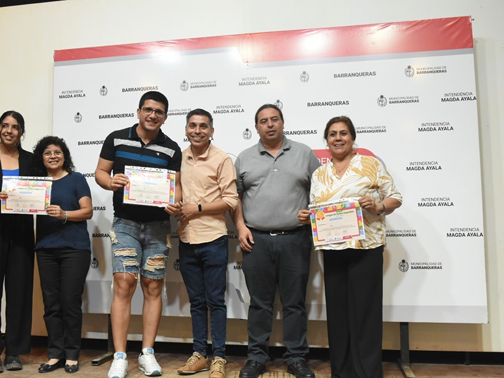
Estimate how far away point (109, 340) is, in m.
3.277
